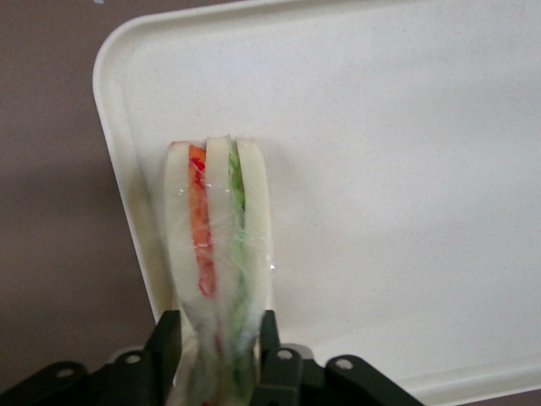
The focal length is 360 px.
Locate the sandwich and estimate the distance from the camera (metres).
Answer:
[216,257], 0.143 metres

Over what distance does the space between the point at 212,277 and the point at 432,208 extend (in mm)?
147

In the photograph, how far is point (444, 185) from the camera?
0.22 metres

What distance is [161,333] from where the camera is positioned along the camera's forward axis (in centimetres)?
13.3

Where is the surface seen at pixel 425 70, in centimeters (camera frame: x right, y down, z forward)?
(8.7, -7.4, 20.0)

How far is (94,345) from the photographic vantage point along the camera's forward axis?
225mm

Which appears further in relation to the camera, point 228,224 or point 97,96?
point 97,96

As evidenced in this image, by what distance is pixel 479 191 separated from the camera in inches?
8.62

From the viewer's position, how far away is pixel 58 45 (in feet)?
0.60

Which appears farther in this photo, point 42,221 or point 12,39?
point 42,221

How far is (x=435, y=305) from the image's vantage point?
0.773 ft

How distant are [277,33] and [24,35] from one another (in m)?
0.13

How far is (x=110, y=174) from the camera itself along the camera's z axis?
7.91 inches

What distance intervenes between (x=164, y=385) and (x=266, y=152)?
126mm

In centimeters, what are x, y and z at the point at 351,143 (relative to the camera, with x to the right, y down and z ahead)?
(4.7, -3.4, 20.6)

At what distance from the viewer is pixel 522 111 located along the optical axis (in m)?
0.21

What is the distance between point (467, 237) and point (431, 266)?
0.03 meters

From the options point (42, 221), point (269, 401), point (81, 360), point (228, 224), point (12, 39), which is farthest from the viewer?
point (81, 360)
